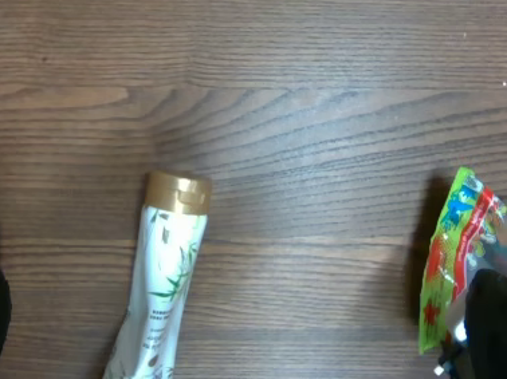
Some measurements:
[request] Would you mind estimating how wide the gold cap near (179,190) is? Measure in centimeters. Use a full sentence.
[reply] The estimated width of the gold cap near (179,190) is 2.7cm.
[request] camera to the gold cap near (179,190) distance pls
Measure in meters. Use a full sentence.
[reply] Measured from the camera, the gold cap near (179,190) is 0.304m away.
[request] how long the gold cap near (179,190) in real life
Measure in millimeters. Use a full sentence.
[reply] Judging from the image, the gold cap near (179,190) is about 46mm long.
